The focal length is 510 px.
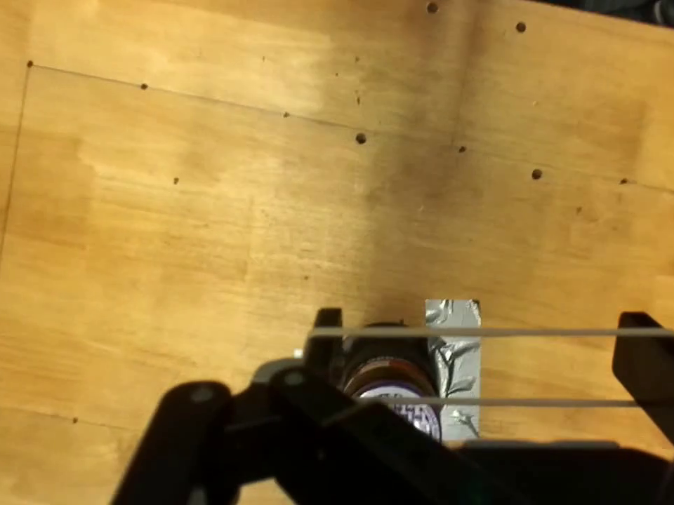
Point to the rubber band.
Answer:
(529, 333)

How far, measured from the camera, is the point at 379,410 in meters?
0.095

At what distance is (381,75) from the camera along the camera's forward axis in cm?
45.8

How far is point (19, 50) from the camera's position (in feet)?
1.597

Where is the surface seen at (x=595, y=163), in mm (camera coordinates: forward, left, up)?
(445, -232, 81)

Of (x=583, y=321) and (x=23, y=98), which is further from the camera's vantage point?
(x=23, y=98)

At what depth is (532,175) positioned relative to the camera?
45.2 centimetres

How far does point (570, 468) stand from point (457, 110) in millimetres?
408

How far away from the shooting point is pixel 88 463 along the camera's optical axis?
475 millimetres

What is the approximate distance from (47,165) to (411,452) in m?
0.494

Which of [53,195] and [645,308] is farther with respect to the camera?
[53,195]

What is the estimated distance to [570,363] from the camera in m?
0.446

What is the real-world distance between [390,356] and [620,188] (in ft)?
0.856

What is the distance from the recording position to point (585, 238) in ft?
1.463

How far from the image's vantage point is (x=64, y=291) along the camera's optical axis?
47.9cm

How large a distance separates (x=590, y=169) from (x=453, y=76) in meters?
0.149

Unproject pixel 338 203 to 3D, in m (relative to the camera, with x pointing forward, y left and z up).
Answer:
(0.461, -0.002, 0.044)
